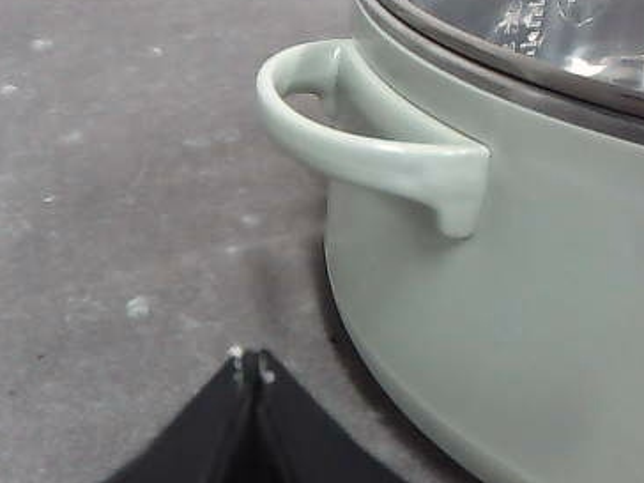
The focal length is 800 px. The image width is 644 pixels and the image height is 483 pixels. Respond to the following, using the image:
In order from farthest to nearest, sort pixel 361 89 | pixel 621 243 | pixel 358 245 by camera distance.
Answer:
pixel 358 245 → pixel 361 89 → pixel 621 243

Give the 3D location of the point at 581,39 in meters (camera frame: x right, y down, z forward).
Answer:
(0.106, -0.083, 0.338)

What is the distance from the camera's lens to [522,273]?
0.190 meters

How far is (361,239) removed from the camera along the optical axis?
242 millimetres

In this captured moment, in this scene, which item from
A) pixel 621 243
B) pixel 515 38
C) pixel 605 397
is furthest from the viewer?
pixel 515 38

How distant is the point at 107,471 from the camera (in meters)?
0.253

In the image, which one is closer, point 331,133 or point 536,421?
point 331,133

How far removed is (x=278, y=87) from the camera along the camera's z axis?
212 millimetres

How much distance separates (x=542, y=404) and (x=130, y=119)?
12.16 inches

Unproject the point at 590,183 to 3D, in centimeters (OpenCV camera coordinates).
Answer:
(5.4, -1.2, 17.0)

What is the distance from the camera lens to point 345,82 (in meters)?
0.227

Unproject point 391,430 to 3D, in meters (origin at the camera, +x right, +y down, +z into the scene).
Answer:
(0.023, 0.063, 0.272)

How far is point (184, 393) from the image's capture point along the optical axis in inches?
11.07

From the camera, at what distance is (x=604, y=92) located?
16.3cm

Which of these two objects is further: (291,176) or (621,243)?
(291,176)

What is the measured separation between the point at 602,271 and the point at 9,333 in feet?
0.720

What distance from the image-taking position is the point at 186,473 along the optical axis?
3.55 inches

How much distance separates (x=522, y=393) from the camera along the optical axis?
20.9cm

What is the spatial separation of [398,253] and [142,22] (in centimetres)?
40.8

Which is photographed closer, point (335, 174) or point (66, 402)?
point (335, 174)

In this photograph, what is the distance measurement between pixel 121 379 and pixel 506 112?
6.85 inches

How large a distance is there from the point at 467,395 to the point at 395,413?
0.058 meters
